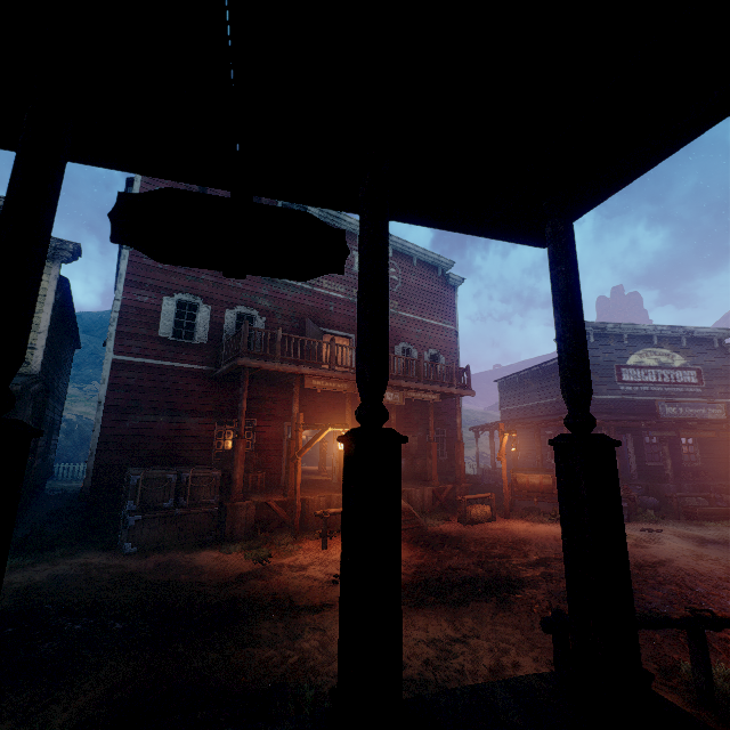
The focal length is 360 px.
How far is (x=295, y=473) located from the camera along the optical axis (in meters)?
10.1

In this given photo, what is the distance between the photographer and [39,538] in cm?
890

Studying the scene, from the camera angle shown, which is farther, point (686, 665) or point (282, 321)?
point (282, 321)

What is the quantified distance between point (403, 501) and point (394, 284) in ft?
35.3

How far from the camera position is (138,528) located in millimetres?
8531

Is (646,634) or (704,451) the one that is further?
(704,451)

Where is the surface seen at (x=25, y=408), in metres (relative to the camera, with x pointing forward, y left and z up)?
(8.30, 7.72, -1.00)

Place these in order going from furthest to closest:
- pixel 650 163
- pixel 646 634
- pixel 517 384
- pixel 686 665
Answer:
pixel 517 384 > pixel 646 634 > pixel 686 665 > pixel 650 163

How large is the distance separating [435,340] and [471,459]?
85.2 feet

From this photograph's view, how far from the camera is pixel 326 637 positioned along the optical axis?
4930mm

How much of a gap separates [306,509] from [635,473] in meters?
16.6

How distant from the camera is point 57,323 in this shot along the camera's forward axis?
11961 millimetres

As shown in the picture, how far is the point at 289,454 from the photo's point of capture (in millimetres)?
11000

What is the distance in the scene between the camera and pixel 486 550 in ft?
30.0

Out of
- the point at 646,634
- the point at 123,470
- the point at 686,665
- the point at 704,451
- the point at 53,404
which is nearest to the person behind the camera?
the point at 686,665

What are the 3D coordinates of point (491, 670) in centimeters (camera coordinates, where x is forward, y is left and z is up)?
(429, -148, -359)

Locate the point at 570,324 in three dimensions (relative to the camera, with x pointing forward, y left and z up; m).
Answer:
(2.82, -1.59, 0.31)

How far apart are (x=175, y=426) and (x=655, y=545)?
14330 millimetres

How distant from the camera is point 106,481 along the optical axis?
10516 millimetres

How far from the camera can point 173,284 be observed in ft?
40.8

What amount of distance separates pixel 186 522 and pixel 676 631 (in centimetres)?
981

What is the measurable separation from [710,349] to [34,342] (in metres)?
29.5

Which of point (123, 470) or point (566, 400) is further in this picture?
point (123, 470)
